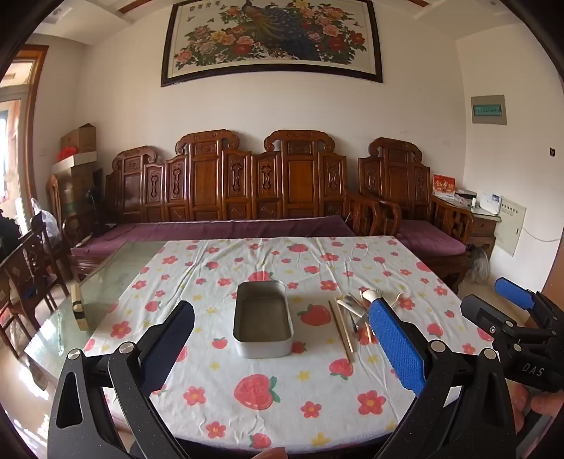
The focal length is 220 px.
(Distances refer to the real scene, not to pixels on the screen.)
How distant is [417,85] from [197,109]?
1849 millimetres

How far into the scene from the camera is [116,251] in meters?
0.803

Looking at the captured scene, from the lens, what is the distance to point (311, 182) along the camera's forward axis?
1501 mm

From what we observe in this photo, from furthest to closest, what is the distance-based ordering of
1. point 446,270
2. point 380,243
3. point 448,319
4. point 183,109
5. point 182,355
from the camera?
point 183,109 > point 446,270 > point 380,243 > point 448,319 > point 182,355

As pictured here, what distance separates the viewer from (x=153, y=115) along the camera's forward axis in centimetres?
132.5

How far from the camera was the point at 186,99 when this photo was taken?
1.301 metres

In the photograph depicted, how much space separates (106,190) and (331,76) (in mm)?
2126

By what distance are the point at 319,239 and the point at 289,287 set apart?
1.183 ft

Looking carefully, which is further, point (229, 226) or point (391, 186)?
point (391, 186)

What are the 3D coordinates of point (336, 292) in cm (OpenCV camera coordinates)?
(15.4, 14.7, 59.2)

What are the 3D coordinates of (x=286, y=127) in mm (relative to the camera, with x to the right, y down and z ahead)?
(33, -823, 1429)

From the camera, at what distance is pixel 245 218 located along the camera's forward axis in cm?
153.8

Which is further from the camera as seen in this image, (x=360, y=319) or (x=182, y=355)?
(x=360, y=319)

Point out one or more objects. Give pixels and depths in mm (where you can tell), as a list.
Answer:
- small wooden block [79, 307]
- carved wooden sofa [229, 197]: 1507 mm
- cloth [282, 388]: 326 mm
- empty grey metal box [262, 319]: 497 mm
- glass table [105, 279]

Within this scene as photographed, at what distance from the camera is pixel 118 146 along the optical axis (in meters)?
1.388

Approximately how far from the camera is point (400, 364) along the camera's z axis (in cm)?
7.1

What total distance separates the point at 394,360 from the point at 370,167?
165.6 centimetres

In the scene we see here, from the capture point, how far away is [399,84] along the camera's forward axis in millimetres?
1253
